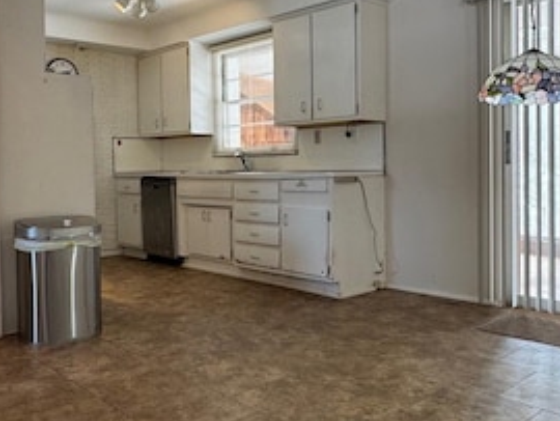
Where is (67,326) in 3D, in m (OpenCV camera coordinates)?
(-1.24, 0.67, 3.47)

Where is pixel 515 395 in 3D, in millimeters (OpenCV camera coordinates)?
(1038, 803, 2605)

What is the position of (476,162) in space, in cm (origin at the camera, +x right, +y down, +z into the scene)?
(142, -36, 418)

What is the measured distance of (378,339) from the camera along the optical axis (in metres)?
3.48

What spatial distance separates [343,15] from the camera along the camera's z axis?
4610 millimetres

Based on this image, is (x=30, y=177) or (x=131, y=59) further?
(x=131, y=59)

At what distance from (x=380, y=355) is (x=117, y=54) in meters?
5.17

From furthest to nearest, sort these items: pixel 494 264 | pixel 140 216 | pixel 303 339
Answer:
1. pixel 140 216
2. pixel 494 264
3. pixel 303 339

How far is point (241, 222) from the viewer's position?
5.25m

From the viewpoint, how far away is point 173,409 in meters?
2.53

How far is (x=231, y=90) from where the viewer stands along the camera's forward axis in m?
6.24

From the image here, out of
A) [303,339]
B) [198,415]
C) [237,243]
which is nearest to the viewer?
[198,415]

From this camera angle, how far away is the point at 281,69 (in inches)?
202

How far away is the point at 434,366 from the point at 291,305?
4.93ft

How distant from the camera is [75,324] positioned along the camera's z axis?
3.50 meters

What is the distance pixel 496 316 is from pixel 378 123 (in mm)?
1833

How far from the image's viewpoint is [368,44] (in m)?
4.58

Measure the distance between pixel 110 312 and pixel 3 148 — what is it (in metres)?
1.35

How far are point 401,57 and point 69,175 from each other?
2.69 metres

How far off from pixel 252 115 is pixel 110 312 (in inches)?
105

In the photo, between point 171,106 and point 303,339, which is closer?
point 303,339

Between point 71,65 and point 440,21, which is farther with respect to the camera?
point 71,65

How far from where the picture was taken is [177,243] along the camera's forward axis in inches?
236
